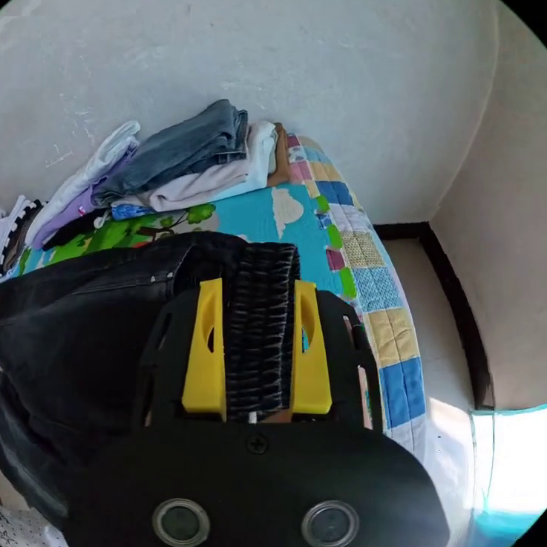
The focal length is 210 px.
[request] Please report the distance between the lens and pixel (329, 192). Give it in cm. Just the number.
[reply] 41.4
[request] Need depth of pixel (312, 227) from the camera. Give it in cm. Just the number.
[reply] 32.9
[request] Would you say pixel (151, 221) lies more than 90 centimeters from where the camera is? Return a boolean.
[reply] False
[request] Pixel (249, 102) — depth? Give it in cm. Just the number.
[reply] 50.3
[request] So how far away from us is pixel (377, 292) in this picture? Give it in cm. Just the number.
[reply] 29.0
